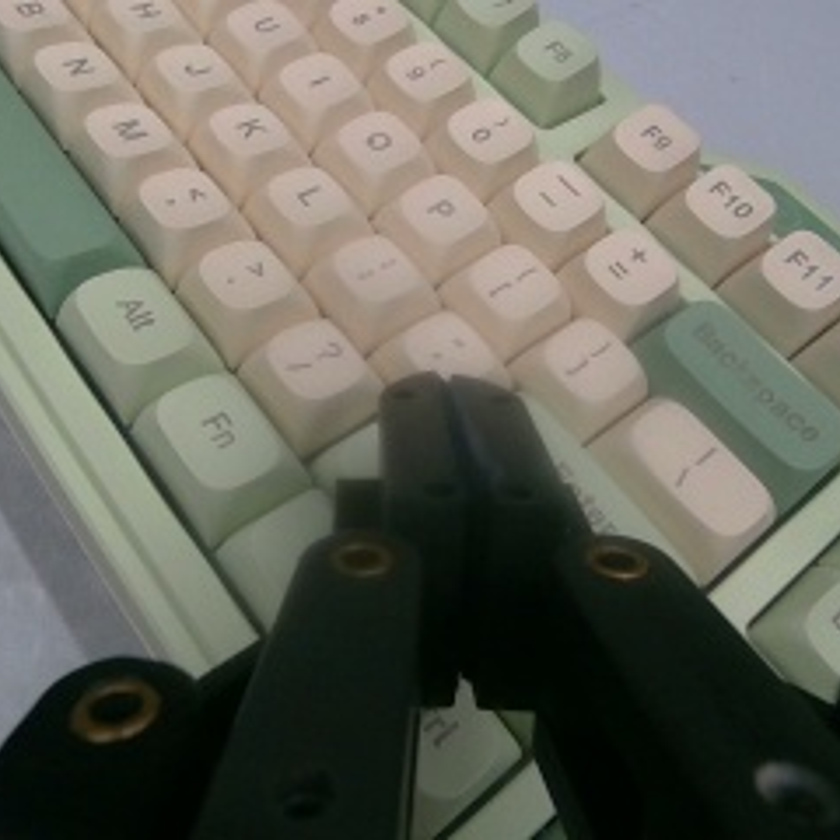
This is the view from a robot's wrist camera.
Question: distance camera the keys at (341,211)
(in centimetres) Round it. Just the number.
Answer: 13

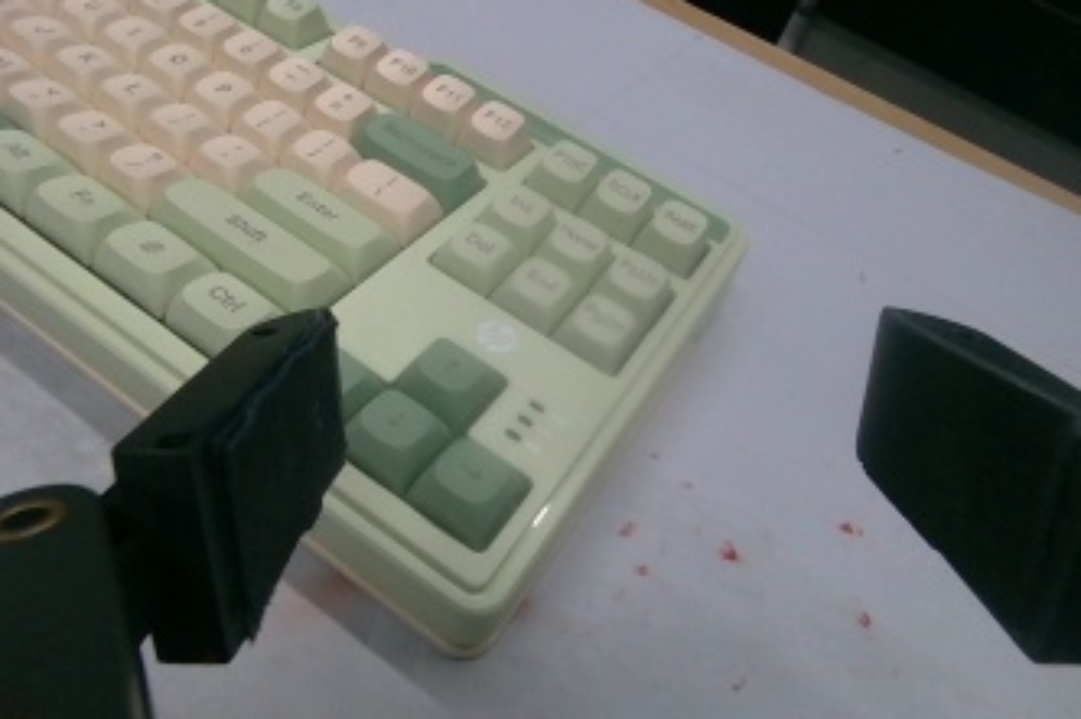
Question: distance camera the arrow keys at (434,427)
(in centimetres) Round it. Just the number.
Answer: 15

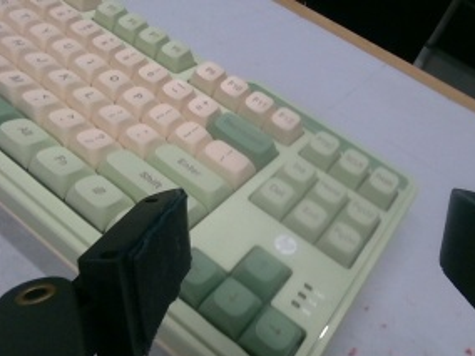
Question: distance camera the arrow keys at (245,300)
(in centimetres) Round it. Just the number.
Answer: 14

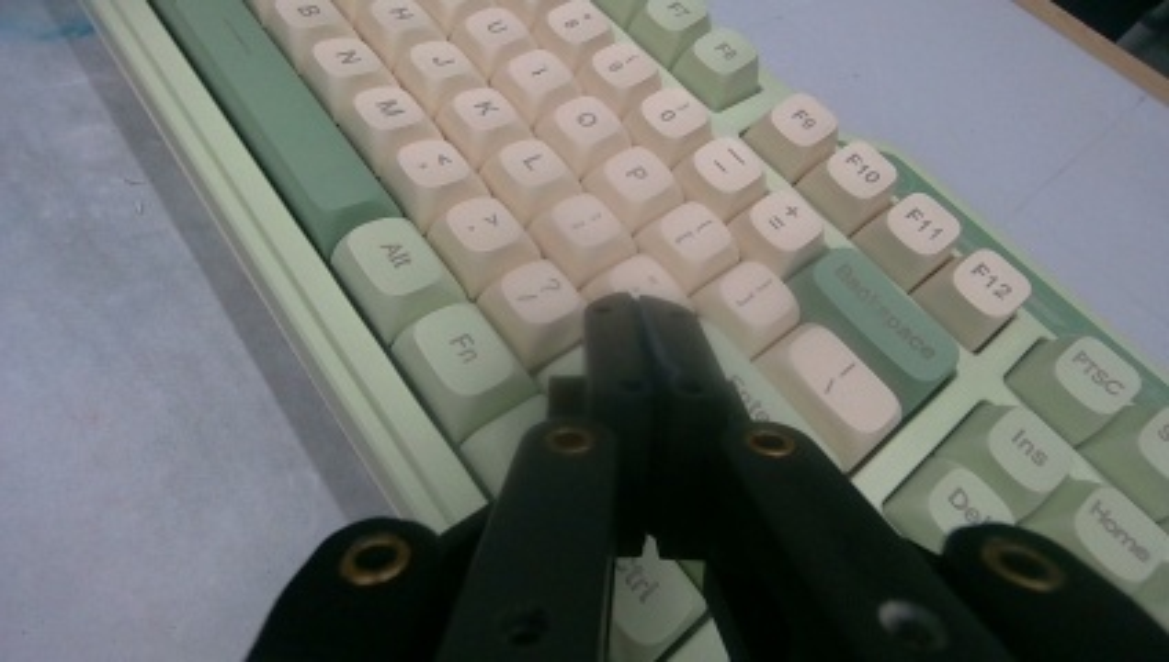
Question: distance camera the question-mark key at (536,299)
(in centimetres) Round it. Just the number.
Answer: 11

